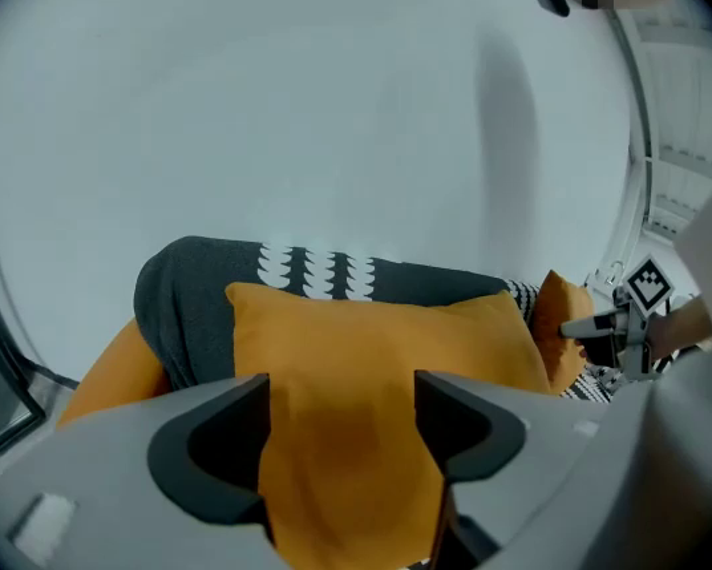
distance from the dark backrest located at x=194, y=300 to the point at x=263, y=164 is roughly 22.9cm
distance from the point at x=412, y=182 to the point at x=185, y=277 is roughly 41.2cm
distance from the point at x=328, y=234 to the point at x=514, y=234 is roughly 52.9cm
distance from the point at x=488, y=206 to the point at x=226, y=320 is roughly 57.9cm
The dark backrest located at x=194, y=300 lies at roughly 23.3cm from the camera.
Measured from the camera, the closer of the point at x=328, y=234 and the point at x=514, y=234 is the point at x=328, y=234.
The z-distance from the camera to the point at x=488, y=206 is 41.8cm.
